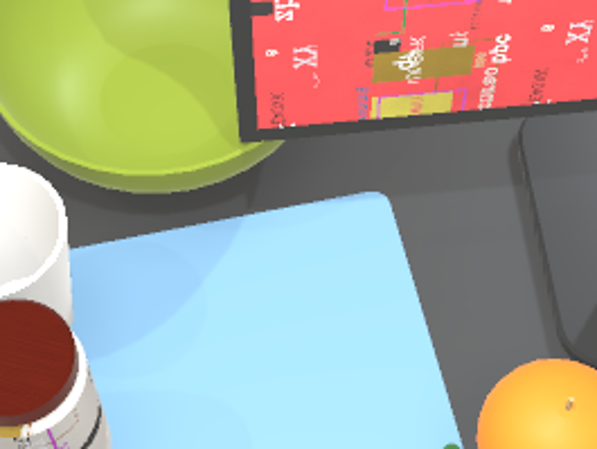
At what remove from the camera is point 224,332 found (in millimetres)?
738

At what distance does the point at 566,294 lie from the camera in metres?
0.74

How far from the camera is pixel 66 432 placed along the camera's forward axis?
0.62 m

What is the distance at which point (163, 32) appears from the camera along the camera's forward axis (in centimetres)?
83.8

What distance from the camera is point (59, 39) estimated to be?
817 mm

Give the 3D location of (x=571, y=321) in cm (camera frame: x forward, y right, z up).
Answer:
(72.9, 14.4, -5.1)

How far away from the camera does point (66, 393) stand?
606 mm

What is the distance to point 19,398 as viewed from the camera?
594mm

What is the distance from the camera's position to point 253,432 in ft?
2.32

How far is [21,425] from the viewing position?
0.60 m
